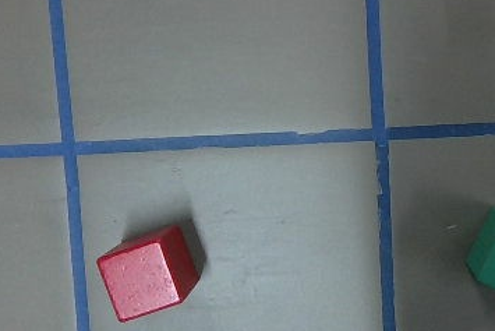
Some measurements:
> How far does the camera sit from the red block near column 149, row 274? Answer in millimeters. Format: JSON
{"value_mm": 443}
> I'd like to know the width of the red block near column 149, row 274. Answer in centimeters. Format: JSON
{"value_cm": 6.4}
